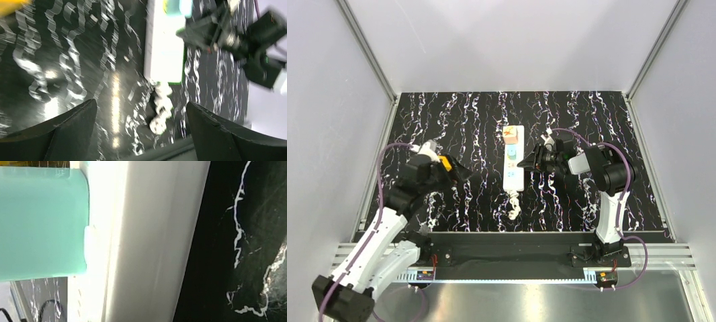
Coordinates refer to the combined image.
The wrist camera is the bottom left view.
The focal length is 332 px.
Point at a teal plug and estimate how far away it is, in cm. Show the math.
Pixel: (25, 223)
Endpoints: (26, 167), (26, 279)
Size in pixels = 279 - 167 = 112 px
Actual size ≈ 4.3 cm
Depth = focal length · actual size / size in pixels = 332 · 4.3 / 112 = 12.7 cm
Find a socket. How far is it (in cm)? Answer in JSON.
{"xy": [139, 251], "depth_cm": 10.2}
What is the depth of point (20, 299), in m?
0.664
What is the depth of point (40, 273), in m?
0.134
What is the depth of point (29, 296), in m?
0.545
